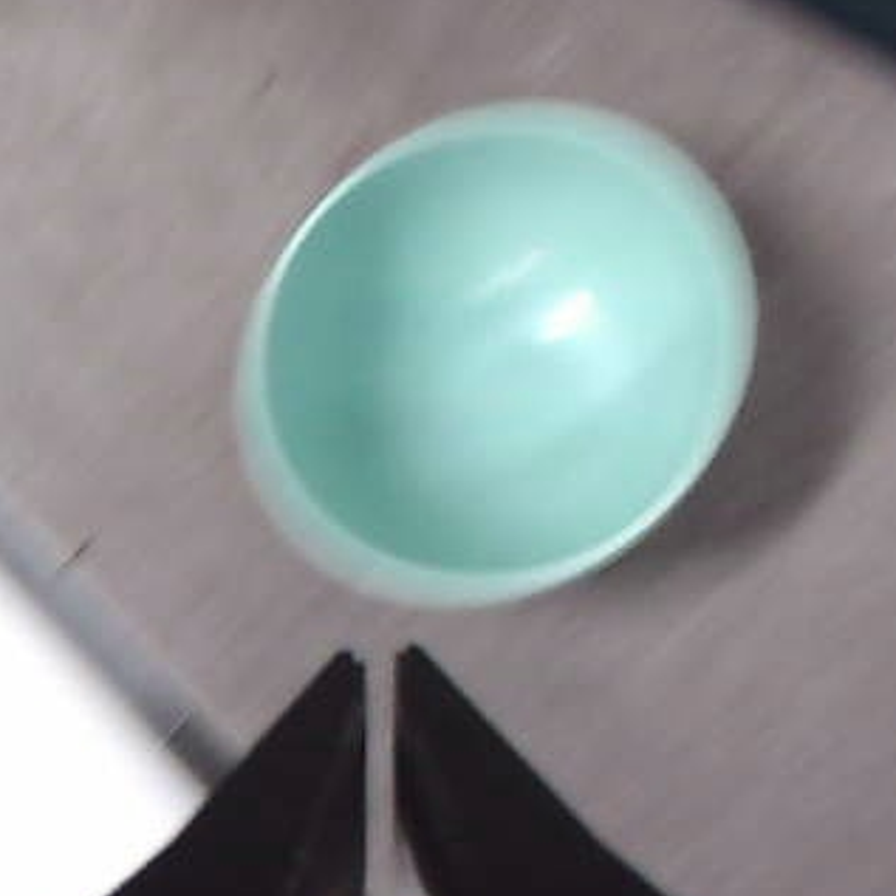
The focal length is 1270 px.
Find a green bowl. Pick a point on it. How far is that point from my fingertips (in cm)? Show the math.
Where the fingertips would meet: pixel (383, 692), depth ≈ 12.3 cm
Green bowl: pixel (501, 349), depth ≈ 35.4 cm
Forward = object depth - fingertip depth = 35.4 - 12.3 = 23.1 cm
Right of the fingertips ≈ 3.5 cm
Down from the fingertips ≈ -4.0 cm
Total distance = √(forward² + right² + down²) = √(23.1² + 3.5² + (-4.0)²) = 23.7 cm
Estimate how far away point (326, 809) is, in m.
0.09
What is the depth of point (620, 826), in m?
0.30
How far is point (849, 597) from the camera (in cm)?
30.8
